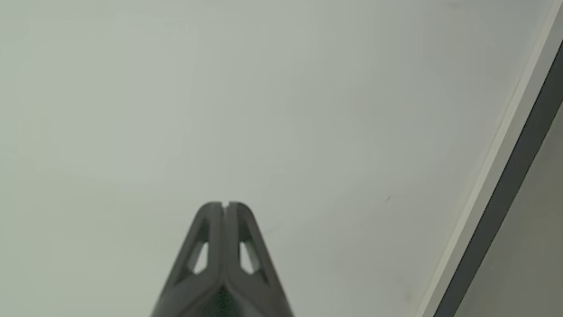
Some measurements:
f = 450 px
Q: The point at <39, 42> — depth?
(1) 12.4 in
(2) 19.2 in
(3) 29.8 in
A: (2) 19.2 in
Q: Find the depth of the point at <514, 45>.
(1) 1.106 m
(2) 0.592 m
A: (2) 0.592 m
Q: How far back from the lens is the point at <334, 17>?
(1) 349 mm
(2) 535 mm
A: (2) 535 mm
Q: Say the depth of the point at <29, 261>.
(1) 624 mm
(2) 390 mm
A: (1) 624 mm
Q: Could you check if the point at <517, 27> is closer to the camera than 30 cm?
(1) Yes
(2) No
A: (2) No
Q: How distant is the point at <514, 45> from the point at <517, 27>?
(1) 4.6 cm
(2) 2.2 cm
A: (2) 2.2 cm
